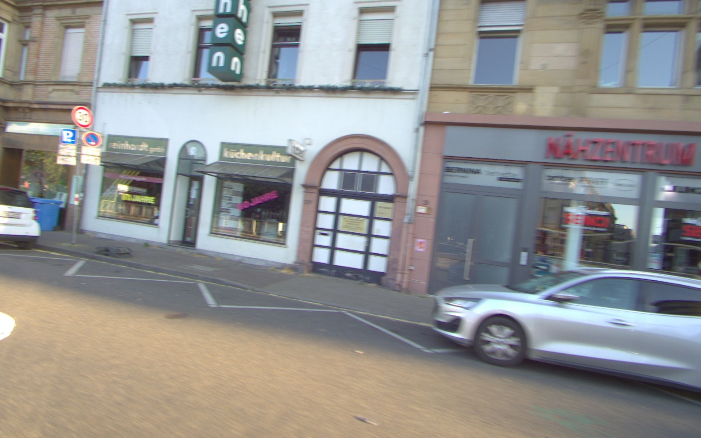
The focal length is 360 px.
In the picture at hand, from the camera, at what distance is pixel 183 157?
47.2 ft

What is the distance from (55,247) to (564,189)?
13432 mm

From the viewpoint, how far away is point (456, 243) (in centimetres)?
944

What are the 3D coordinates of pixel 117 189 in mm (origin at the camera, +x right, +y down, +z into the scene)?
(-8662, -1379, 13317)

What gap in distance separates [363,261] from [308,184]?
106 inches

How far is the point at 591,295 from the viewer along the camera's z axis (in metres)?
5.86

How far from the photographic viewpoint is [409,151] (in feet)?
32.1

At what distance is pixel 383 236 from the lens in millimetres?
10115

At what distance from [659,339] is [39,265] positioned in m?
11.1

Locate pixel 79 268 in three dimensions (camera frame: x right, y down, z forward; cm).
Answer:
(-599, 85, 791)

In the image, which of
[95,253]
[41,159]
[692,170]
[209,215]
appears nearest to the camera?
[692,170]

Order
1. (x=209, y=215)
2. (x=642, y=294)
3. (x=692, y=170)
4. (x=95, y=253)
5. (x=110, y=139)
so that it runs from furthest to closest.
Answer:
(x=110, y=139) > (x=209, y=215) > (x=95, y=253) > (x=692, y=170) > (x=642, y=294)

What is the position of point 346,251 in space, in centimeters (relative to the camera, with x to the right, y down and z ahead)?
(-16, 62, 1040)

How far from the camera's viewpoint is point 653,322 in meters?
4.41

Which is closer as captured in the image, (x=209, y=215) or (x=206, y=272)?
(x=206, y=272)

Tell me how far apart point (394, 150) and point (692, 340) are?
710cm

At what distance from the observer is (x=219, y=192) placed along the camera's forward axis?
11.7 meters

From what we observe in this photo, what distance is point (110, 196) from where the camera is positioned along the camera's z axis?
13165 mm

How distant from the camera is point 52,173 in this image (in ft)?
52.8

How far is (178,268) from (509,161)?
28.6 ft

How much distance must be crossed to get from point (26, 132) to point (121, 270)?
32.8 feet

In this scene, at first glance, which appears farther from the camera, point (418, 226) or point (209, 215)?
point (209, 215)

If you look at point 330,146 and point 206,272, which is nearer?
point 206,272
